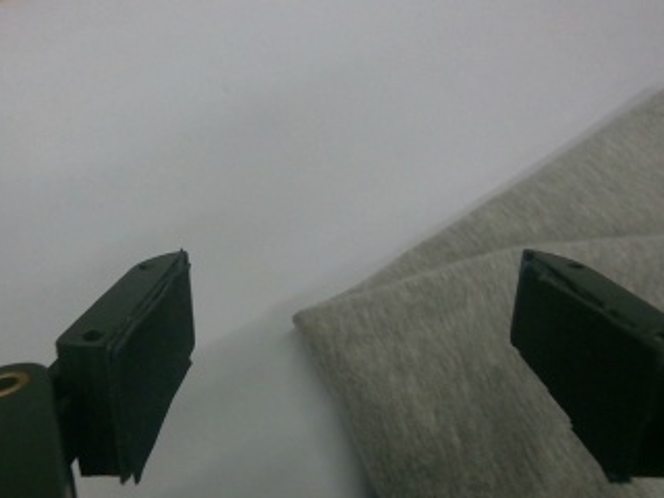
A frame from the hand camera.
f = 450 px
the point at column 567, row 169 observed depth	16.6 cm
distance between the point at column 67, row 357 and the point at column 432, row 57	18.0 cm
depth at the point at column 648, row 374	6.3 cm
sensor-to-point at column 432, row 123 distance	17.5 cm
